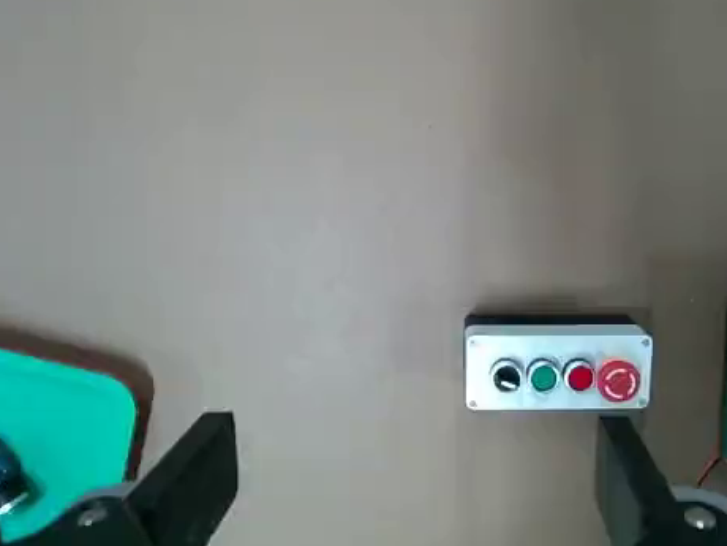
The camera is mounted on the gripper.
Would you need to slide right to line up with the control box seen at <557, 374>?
Yes.

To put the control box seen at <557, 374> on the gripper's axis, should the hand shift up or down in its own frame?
down

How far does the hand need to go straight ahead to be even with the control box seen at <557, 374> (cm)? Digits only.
38.5

